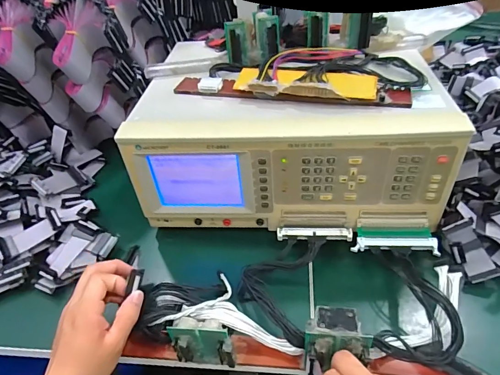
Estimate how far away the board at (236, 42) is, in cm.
54.6
